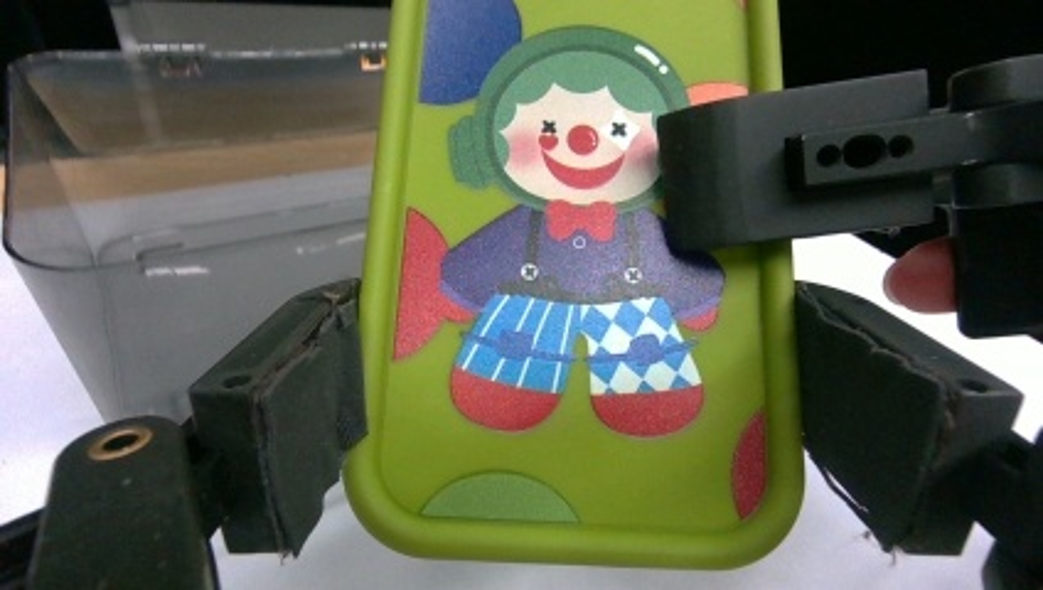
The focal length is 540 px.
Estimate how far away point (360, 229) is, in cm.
34.0
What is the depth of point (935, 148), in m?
0.079
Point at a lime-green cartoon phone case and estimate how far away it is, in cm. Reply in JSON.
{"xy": [584, 436], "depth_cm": 8.4}
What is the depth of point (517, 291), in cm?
8.8
